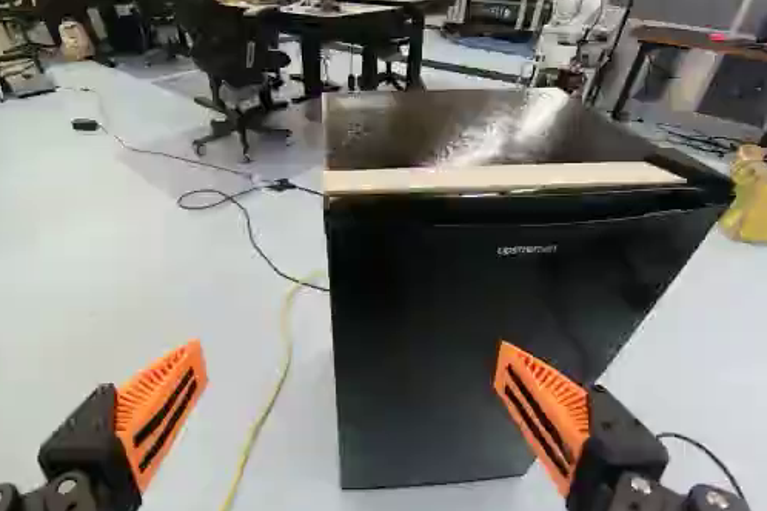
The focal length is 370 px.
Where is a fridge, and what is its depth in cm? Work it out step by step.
Pixel: (490, 336)
Edges: (331, 294), (678, 272)
Apparent size = sqrt((678 - 331)^2 + (294 - 272)^2) = 348 px
Actual size ≈ 45.7 cm
Distance from the camera = focal length * actual size / apparent size = 370 * 45.7 / 348 = 48.6 cm
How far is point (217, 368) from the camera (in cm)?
116.8
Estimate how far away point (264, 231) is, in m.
1.75
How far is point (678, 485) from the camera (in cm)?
92.4
